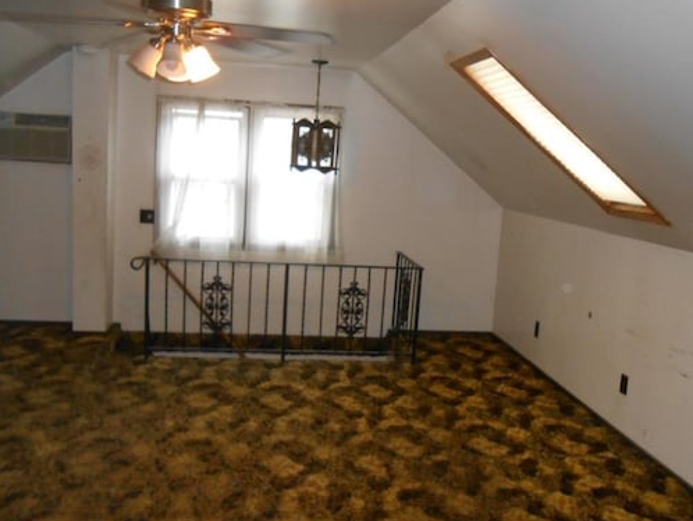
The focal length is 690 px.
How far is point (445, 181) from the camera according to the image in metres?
6.31

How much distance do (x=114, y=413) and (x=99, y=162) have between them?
2.27 m

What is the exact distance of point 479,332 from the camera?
6.56 metres

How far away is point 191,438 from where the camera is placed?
12.7 feet

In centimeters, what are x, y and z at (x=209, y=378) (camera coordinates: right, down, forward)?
(-98, 84, 490)

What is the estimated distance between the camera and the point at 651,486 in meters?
3.58

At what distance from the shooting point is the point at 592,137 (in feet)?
10.6

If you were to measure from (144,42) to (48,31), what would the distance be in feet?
2.05

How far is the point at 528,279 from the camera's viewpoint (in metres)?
5.81

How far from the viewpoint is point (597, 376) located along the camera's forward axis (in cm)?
452

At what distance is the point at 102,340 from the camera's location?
5590mm

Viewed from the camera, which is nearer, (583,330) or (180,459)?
(180,459)

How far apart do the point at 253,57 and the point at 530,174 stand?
89.9 inches

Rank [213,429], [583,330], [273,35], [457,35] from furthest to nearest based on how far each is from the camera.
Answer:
[583,330]
[213,429]
[457,35]
[273,35]

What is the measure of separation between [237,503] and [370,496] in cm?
65

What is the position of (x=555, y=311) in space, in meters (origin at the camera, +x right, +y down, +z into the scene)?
(1.58, 0.38, 5.19)

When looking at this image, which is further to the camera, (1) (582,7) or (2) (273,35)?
(2) (273,35)

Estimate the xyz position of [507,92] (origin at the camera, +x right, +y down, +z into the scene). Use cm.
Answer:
(89, -92, 380)

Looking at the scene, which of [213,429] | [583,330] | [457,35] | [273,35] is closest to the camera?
[273,35]

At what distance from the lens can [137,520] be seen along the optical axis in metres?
3.01

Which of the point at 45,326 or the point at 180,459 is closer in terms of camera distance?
the point at 180,459

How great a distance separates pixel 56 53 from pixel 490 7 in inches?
157

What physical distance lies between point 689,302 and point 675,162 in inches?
46.0
